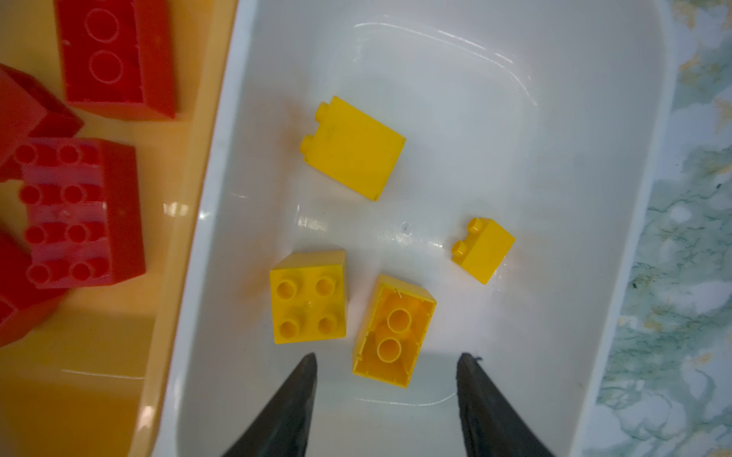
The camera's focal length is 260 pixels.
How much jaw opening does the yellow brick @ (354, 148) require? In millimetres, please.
Around 38 mm, I'd say.
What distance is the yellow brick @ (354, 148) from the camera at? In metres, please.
Estimated at 0.118 m.
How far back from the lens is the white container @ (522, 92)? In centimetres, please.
The white container @ (522, 92) sits about 15.7 cm away.
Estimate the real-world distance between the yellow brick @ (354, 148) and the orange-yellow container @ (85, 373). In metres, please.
Just about 0.184 m.
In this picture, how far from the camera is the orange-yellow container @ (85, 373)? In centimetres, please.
It's roughly 13.8 cm from the lens.
